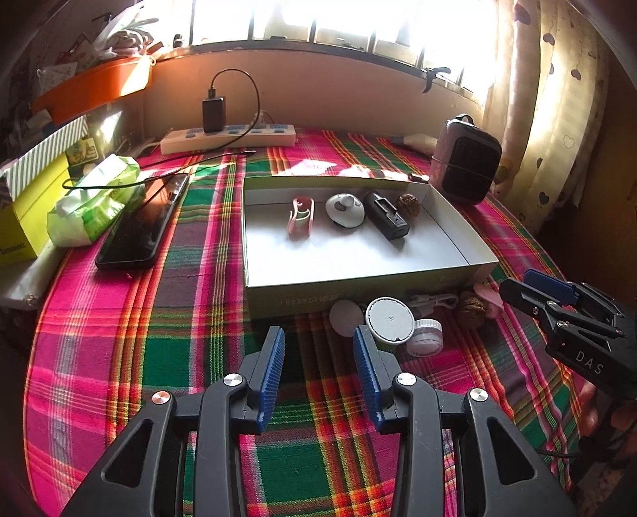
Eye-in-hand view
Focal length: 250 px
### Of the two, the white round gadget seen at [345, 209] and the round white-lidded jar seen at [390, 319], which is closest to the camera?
The round white-lidded jar.

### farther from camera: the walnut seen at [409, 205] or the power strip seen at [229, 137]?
The power strip.

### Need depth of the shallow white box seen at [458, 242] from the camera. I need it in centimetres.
26 centimetres.

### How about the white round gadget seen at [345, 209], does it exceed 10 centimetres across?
Nope.

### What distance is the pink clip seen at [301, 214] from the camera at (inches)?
9 inches.

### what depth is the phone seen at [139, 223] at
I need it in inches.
8 inches.

